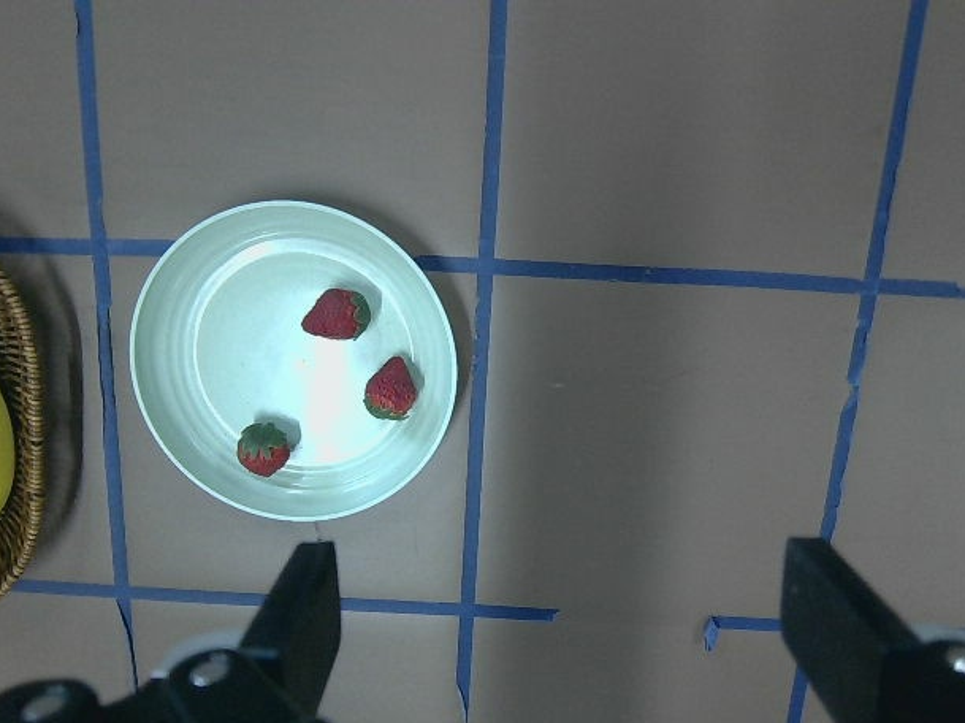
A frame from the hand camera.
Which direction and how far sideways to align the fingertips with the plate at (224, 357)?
Relative to the jaws, the side-to-side position of the plate at (224, 357) is 194 millimetres to the left.

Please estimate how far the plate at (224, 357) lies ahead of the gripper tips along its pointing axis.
Projected onto the approach axis, the distance from the fingertips to the plate at (224, 357) comes to 304 millimetres.

